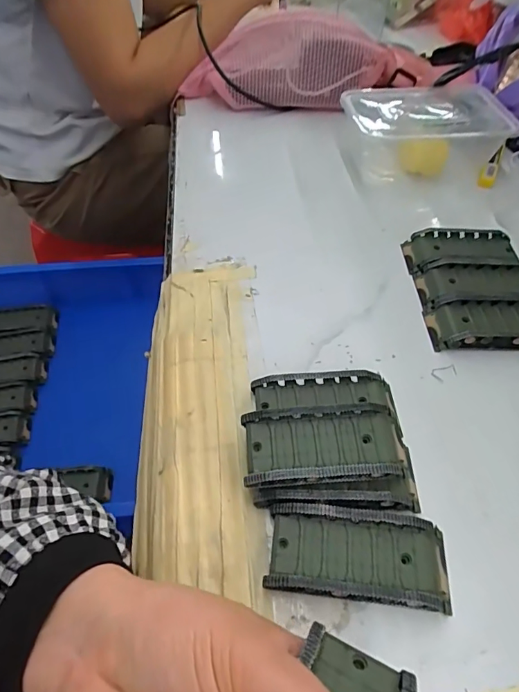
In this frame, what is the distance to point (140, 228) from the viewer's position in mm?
905

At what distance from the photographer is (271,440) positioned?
274mm

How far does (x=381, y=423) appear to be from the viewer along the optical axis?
0.280 meters

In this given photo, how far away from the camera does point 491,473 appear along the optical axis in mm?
292

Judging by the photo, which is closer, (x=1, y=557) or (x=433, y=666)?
(x=1, y=557)

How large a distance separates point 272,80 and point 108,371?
1.460 feet

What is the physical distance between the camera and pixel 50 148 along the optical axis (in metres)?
0.746

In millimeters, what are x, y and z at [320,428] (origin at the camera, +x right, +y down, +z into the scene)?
(37, 50, 277)

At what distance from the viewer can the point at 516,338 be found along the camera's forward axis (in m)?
0.341

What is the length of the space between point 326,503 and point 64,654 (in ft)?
0.474

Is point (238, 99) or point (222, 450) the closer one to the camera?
point (222, 450)

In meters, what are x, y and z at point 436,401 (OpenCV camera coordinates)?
(0.127, 0.040, 0.325)

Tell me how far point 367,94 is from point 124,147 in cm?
44.4

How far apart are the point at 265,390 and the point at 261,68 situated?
0.503 meters

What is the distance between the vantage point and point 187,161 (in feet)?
1.720

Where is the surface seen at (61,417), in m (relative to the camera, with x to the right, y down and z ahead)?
(-0.254, 0.092, 0.587)

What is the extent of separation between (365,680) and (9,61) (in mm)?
817

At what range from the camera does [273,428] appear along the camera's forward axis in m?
0.278

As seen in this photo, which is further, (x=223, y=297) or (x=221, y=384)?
(x=223, y=297)

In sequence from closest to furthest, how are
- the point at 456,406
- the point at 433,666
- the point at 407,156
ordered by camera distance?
the point at 433,666, the point at 456,406, the point at 407,156

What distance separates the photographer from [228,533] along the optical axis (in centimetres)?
26.2

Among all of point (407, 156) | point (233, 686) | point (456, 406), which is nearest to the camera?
point (233, 686)
